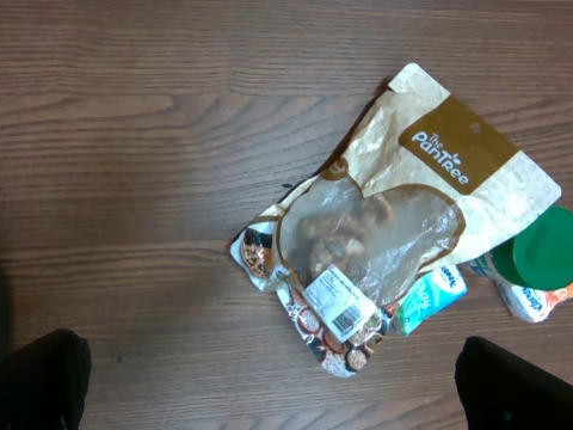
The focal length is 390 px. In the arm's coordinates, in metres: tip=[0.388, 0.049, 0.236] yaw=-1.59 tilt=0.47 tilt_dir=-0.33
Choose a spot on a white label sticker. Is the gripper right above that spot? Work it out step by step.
White label sticker: at (338, 302)
Going straight down, the gripper lands at: (225, 252)
Gap right in the picture ≈ 0.084 m
Gap up in the picture ≈ -0.032 m
Picture right, in the arm's axes = (cos(yaw), sin(yaw)) = (cos(-1.59), sin(-1.59)) = (-0.019, -1.000)
Picture up, in the arm's axes = (-sin(yaw), cos(yaw)) = (1.000, -0.019)
Move = gap right × picture right + gap up × picture up = 0.084 × (-0.019, -1.000) + (-0.032) × (1.000, -0.019) = (-0.034, -0.083) m
Target = tip + move = (0.388, 0.049) + (-0.034, -0.083) = (0.354, -0.034) m
Length of the move = √((-0.034)² + (-0.083)²) = 0.090 m
Lined up (within 0.02 m)? 0.090 ≥ 0.02, so no
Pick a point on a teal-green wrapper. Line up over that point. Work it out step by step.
Teal-green wrapper: at (437, 290)
Going straight down, the gripper lands at: (225, 252)
Gap right in the picture ≈ 0.182 m
Gap up in the picture ≈ -0.031 m
Picture right, in the arm's axes = (cos(yaw), sin(yaw)) = (cos(-1.59), sin(-1.59)) = (-0.019, -1.000)
Picture up, in the arm's axes = (-sin(yaw), cos(yaw)) = (1.000, -0.019)
Move = gap right × picture right + gap up × picture up = 0.182 × (-0.019, -1.000) + (-0.031) × (1.000, -0.019) = (-0.034, -0.181) m
Target = tip + move = (0.388, 0.049) + (-0.034, -0.181) = (0.354, -0.132) m
Length of the move = √((-0.034)² + (-0.181)²) = 0.184 m
Already lined up (within 0.02 m)? 0.184 ≥ 0.02, so no
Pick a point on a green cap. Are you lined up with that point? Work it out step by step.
Green cap: at (540, 258)
Going straight down, the gripper lands at: (225, 252)
Gap right in the picture ≈ 0.231 m
Gap up in the picture ≈ 0.002 m
Picture right, in the arm's axes = (cos(yaw), sin(yaw)) = (cos(-1.59), sin(-1.59)) = (-0.019, -1.000)
Picture up, in the arm's axes = (-sin(yaw), cos(yaw)) = (1.000, -0.019)
Move = gap right × picture right + gap up × picture up = 0.231 × (-0.019, -1.000) + 0.002 × (1.000, -0.019) = (-0.002, -0.231) m
Target = tip + move = (0.388, 0.049) + (-0.002, -0.231) = (0.386, -0.182) m
Length of the move = √((-0.002)² + (-0.231)²) = 0.231 m
Lined up (within 0.02 m)? 0.231 ≥ 0.02, so no
